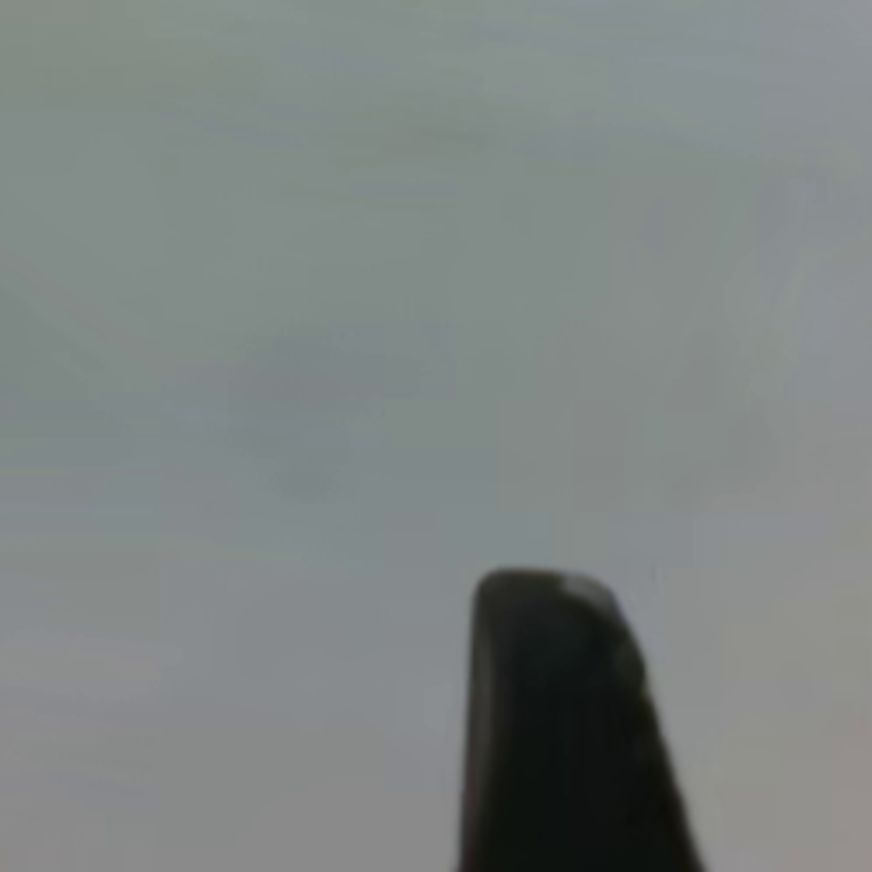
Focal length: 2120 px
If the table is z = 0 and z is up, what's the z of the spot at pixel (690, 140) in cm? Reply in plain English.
Its height is 0.0 cm.

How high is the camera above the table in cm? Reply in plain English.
The camera is at 47.0 cm.

